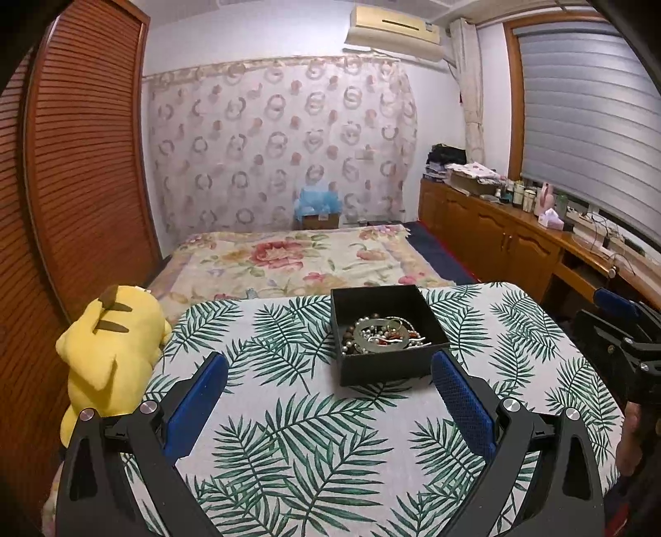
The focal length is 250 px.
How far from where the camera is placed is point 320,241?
1369 mm

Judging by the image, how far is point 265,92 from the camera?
5.129ft

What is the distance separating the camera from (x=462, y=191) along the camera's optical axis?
1.645 metres

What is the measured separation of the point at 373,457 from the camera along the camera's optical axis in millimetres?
203

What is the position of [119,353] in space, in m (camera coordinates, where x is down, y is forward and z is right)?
(0.160, 0.402, -0.469)

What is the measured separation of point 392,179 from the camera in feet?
6.869

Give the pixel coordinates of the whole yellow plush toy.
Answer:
(109,351)

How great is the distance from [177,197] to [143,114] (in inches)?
33.66

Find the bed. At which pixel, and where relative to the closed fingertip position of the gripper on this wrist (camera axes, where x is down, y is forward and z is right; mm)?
[297, 256], offset (-153, 1084, -156)

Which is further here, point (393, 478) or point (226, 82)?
point (226, 82)

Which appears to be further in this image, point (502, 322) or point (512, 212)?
point (512, 212)

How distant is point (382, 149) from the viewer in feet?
6.412

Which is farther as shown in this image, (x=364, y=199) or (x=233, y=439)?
(x=364, y=199)

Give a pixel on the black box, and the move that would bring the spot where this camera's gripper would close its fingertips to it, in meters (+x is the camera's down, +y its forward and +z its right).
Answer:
(383, 370), offset (0.066, 0.140, 0.061)

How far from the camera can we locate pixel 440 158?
74.98 inches

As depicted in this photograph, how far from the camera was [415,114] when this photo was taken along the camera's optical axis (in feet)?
5.982

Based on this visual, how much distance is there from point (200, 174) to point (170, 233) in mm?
608

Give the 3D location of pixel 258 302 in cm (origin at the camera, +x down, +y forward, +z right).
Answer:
(3.6, 42.2, -12.2)

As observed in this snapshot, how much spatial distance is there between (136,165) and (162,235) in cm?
123.2

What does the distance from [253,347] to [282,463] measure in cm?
17.2
